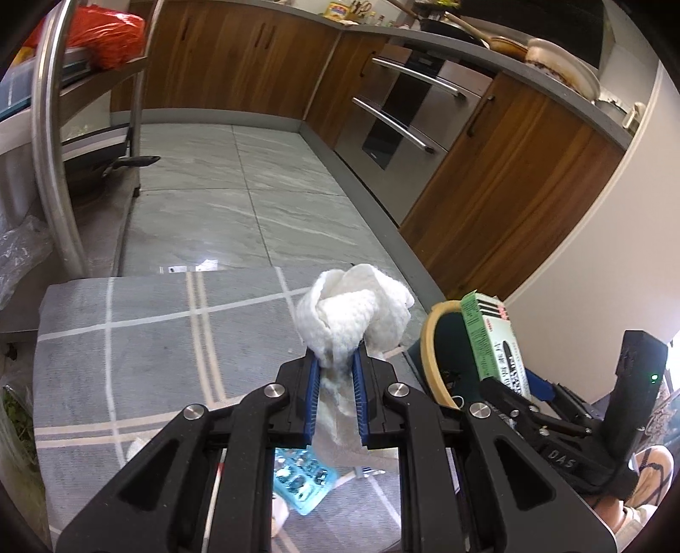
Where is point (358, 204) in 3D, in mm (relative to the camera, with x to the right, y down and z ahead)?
(92, -311, 1058)

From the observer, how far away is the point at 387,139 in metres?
0.86

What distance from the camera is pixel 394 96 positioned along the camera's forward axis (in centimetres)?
79.4

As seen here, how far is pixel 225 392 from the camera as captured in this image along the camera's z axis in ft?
0.79

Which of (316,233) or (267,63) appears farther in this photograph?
(267,63)

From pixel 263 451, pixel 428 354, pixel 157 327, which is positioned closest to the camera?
pixel 263 451

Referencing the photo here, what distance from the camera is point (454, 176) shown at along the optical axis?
656 mm

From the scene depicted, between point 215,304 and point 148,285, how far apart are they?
97mm

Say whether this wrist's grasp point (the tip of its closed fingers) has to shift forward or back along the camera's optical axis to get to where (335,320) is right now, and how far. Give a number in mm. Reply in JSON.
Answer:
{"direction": "back", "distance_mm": 27}

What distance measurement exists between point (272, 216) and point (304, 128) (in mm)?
942

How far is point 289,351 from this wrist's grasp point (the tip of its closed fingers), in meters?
0.19

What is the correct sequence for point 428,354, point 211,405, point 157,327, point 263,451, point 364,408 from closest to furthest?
point 263,451 → point 364,408 → point 211,405 → point 157,327 → point 428,354

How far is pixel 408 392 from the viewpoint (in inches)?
2.93

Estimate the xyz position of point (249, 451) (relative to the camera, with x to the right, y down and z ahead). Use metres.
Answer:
(-0.021, 0.041, 0.049)

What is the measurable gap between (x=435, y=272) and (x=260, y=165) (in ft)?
2.79

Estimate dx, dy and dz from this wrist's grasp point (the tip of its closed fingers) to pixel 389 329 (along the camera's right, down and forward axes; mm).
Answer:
(24, -12, -13)

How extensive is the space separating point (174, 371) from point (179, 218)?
1.980ft

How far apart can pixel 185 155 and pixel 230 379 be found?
1054 millimetres

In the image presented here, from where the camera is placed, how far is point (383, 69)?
0.81 meters

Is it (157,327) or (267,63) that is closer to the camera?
(157,327)

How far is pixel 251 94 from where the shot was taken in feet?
3.78

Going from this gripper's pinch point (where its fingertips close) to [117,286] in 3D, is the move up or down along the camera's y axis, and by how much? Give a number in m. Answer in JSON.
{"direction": "up", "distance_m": 0.025}

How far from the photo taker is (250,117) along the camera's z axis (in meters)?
1.27

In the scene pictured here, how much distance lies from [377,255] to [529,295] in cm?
56.1

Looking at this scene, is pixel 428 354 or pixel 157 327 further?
pixel 428 354

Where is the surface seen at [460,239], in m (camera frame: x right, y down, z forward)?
(0.347, -0.111, 0.668)

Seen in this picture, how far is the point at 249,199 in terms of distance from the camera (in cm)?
85.1
